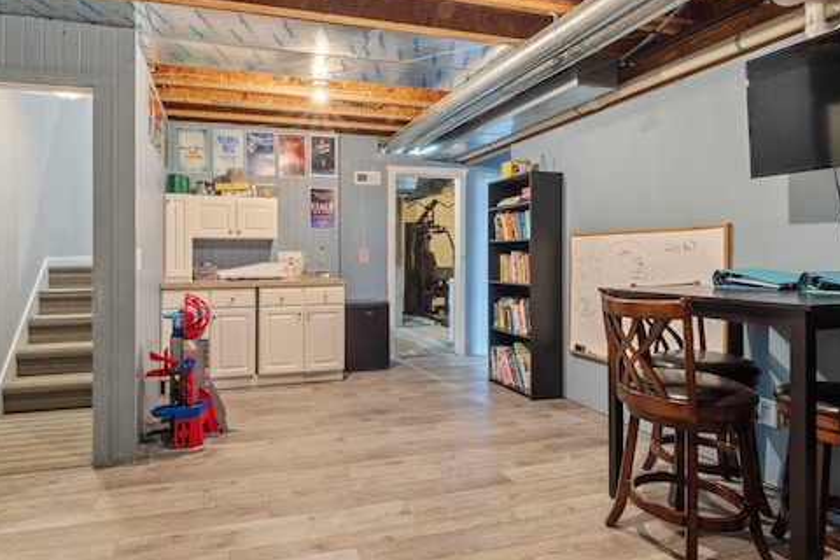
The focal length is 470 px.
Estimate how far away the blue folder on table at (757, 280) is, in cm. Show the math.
Edge pixels: (712, 279), (800, 279)
True size: about 37.9 cm
Size in pixels = 800 - 712 = 88 px
Depth = focal length * true size / size in pixels = 470 * 37.9 / 88 = 202.4 cm
